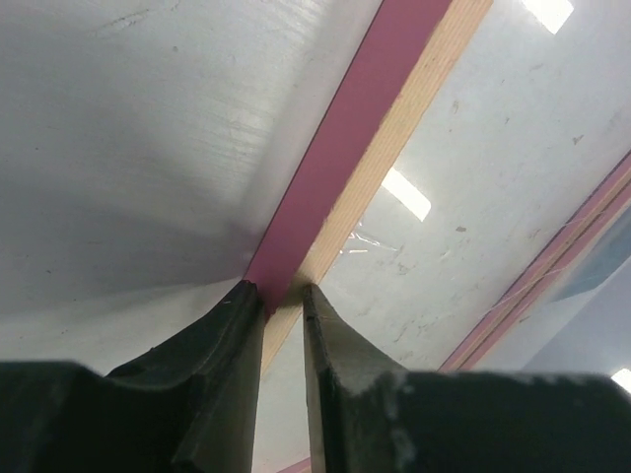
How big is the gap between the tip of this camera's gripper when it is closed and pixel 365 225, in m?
0.05

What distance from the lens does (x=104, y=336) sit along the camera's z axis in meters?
0.13

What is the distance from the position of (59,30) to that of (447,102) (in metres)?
0.13

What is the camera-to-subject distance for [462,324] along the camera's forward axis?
386 millimetres

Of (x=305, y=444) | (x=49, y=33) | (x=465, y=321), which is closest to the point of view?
(x=49, y=33)

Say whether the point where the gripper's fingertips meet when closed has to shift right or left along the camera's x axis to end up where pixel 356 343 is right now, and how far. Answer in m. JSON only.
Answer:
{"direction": "right", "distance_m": 0.021}

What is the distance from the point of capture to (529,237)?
1.105 feet

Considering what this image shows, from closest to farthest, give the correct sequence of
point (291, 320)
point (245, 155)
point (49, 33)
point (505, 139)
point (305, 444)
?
point (49, 33) → point (245, 155) → point (291, 320) → point (505, 139) → point (305, 444)

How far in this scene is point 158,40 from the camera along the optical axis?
8.9cm

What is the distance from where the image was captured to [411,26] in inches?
4.54

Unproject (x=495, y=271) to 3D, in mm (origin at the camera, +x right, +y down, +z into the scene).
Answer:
(141, 28, 341)

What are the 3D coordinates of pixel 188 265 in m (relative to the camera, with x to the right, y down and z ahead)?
(-0.041, 0.009, 0.136)

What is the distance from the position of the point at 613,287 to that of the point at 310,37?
3.057 feet

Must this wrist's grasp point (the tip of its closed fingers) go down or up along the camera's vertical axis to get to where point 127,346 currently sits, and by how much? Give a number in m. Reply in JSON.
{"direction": "down", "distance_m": 0.019}

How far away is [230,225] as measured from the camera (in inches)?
5.33

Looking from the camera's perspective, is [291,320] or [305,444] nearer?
[291,320]

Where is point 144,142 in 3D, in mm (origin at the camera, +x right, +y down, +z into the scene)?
(-41, -23, 101)

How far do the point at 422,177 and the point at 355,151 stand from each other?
0.07 metres

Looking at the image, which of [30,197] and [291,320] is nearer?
[30,197]

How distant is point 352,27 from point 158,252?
84mm

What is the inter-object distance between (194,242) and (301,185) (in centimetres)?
3.9

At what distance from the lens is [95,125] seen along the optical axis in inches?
3.60

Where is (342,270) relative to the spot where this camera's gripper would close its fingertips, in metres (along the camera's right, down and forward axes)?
(0.025, -0.003, 0.049)

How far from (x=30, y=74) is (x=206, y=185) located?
51 mm

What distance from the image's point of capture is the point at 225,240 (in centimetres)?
13.9

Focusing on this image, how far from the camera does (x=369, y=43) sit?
12.1cm

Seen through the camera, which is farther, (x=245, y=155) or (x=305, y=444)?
(x=305, y=444)
